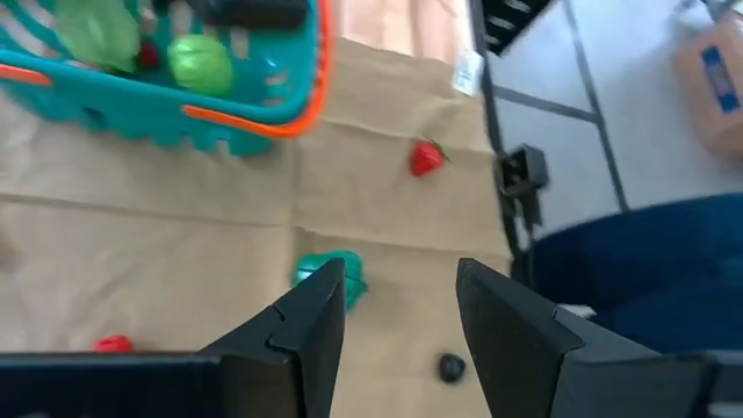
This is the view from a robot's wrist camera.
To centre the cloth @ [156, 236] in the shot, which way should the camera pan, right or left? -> left
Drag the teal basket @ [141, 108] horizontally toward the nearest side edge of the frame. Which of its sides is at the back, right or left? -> right
